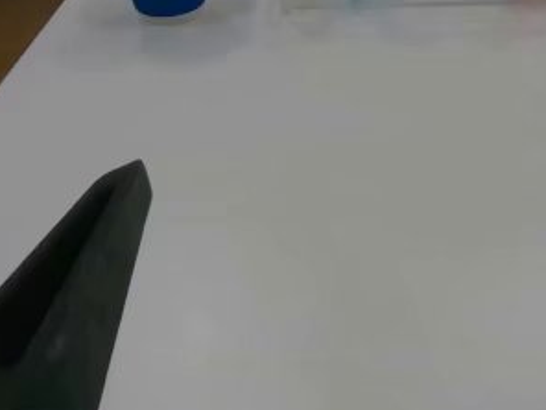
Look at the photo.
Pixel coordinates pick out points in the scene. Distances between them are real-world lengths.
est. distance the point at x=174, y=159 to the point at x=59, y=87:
12.9 cm
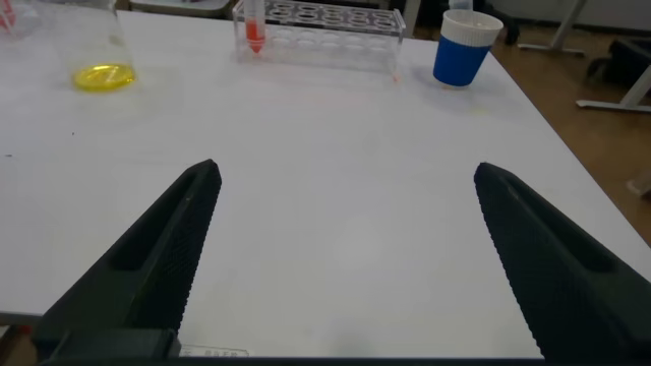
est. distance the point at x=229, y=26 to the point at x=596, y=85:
271.9 cm
